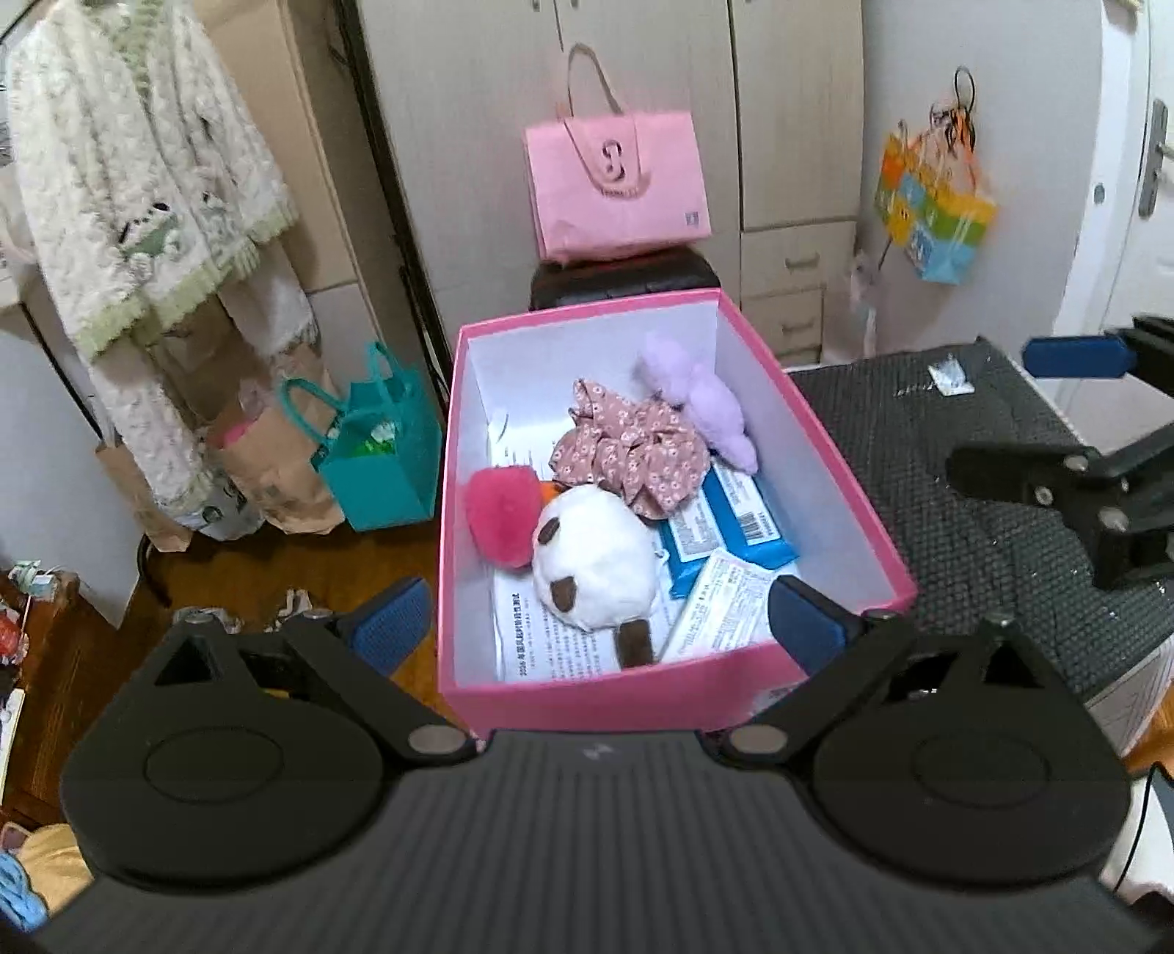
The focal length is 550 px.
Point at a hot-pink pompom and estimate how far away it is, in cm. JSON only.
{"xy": [503, 507], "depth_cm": 31.4}
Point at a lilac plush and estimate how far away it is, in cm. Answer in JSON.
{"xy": [698, 397], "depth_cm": 38.2}
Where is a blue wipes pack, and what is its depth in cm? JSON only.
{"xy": [727, 518], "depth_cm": 35.8}
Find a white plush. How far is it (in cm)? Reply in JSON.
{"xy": [591, 551], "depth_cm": 29.5}
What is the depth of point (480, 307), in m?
1.146
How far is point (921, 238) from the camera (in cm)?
84.4
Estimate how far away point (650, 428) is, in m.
0.360
